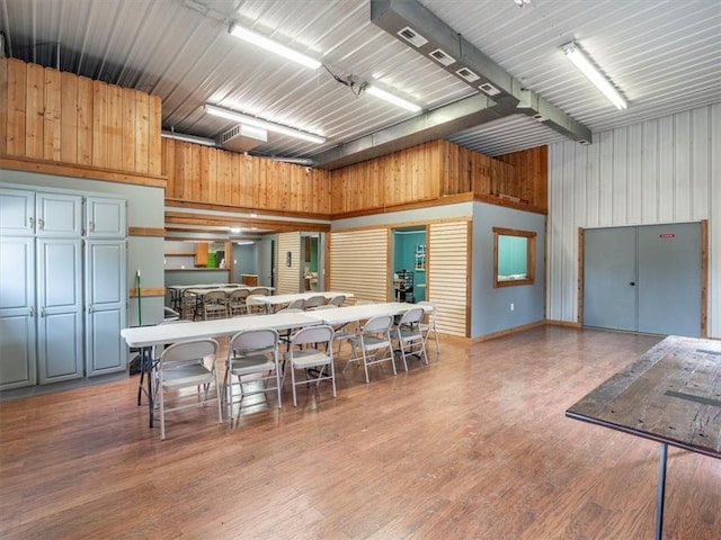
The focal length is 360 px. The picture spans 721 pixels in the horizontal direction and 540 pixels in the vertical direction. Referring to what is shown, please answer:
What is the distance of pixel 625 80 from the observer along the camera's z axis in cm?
536

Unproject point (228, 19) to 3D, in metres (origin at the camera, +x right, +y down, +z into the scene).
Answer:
(-1.43, -2.70, 3.93)

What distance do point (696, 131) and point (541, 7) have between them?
4.95 m

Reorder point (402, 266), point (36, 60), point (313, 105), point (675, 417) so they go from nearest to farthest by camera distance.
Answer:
1. point (675, 417)
2. point (36, 60)
3. point (313, 105)
4. point (402, 266)

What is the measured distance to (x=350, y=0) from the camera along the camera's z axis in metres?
3.68

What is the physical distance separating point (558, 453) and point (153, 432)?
10.9 ft

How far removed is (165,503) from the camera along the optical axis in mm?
2213

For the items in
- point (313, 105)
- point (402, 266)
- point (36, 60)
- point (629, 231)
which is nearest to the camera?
point (36, 60)

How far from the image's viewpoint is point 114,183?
475 centimetres

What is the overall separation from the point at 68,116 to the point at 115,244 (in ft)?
5.65

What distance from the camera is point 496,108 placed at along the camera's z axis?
556 cm

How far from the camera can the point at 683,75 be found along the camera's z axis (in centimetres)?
524

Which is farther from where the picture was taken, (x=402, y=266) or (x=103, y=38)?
(x=402, y=266)

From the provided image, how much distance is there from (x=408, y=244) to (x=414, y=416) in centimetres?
650

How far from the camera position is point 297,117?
675cm

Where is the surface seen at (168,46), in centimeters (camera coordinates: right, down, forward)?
(-234, -273, 444)

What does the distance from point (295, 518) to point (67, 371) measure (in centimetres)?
352

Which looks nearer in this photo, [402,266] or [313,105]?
[313,105]

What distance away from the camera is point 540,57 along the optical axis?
4734 millimetres

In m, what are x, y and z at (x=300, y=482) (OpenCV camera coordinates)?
(-0.40, 1.42, 2.44)

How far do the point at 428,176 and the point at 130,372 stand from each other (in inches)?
238

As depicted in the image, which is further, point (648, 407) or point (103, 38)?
point (103, 38)

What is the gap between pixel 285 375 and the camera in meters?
4.70
